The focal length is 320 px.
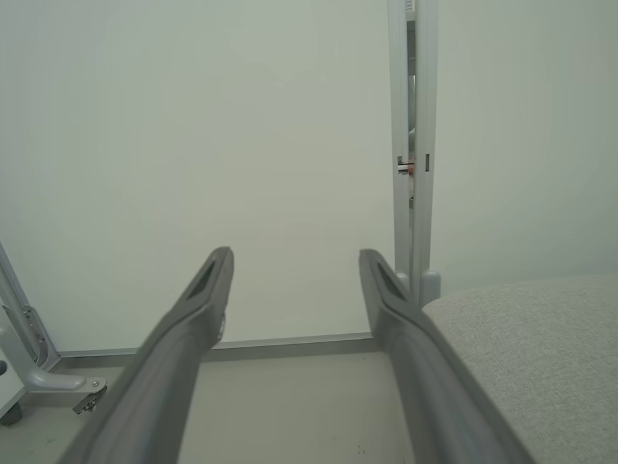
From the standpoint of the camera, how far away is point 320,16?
0.560 meters

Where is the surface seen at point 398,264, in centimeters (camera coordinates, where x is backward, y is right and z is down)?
(-72.3, 20.0, 7.3)

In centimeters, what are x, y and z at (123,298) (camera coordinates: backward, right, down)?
(-76.0, -46.8, 16.8)

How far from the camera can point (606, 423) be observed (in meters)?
0.247

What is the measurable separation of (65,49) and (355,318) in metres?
0.849

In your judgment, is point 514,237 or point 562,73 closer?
point 562,73

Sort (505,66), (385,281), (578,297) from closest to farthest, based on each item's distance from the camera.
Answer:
1. (385,281)
2. (578,297)
3. (505,66)

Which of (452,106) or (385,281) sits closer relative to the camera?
(385,281)

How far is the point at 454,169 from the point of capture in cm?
65.4

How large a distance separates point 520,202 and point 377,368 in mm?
486

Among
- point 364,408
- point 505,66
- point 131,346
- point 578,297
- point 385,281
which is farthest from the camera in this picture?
point 131,346

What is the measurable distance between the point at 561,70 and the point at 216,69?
2.094 ft

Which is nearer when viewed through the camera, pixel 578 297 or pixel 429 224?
pixel 578 297

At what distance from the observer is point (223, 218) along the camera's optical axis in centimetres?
69.0

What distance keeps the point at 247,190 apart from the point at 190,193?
12.6 centimetres

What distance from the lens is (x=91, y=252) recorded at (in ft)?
2.353

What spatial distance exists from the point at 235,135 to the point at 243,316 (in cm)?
43.4

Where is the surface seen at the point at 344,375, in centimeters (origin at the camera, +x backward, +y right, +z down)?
(-76.4, 8.5, 34.5)

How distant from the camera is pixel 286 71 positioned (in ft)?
1.937

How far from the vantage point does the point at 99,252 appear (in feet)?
2.357

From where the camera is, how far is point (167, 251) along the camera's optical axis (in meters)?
0.718

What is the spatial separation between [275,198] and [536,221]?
552 mm

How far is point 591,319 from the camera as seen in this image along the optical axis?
0.351m
